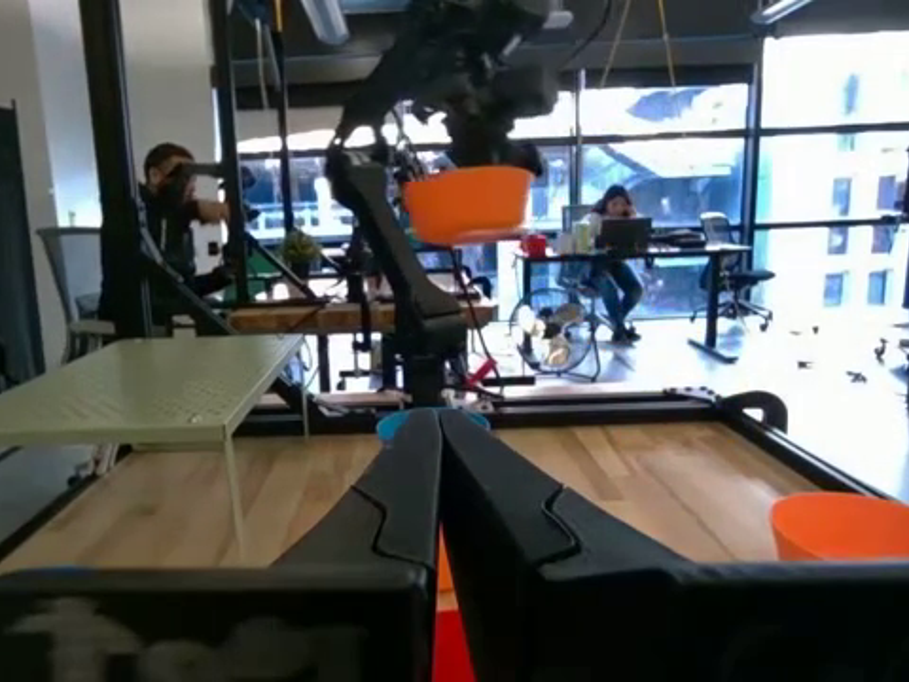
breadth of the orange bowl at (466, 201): 0.07 m
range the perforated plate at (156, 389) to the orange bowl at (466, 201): 0.32 m
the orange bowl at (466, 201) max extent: 0.12 m
